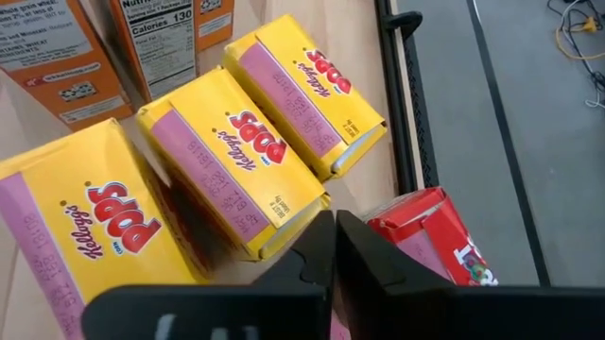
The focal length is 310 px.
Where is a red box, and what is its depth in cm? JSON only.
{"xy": [417, 221], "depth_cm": 12.8}
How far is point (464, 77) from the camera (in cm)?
175.1
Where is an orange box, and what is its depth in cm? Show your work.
Position in the image: (55, 61)
Edges: (17, 81), (99, 40)
Span in pixels = √((99 − 17)² + (81 − 40)²) = 92 px
Physical span ≈ 4.4 cm
Depth = focal length × physical span ÷ span in pixels = 310 × 4.4 ÷ 92 = 14.8 cm
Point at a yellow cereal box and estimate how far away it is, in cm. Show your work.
Position in the image: (221, 146)
Edges: (193, 192), (272, 127)
Span in pixels = √((272 − 193)² + (192 − 127)²) = 102 px
Physical span ≈ 3.8 cm
Depth = focal length × physical span ÷ span in pixels = 310 × 3.8 ÷ 102 = 11.5 cm
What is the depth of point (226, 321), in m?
0.034
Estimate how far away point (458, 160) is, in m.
1.594
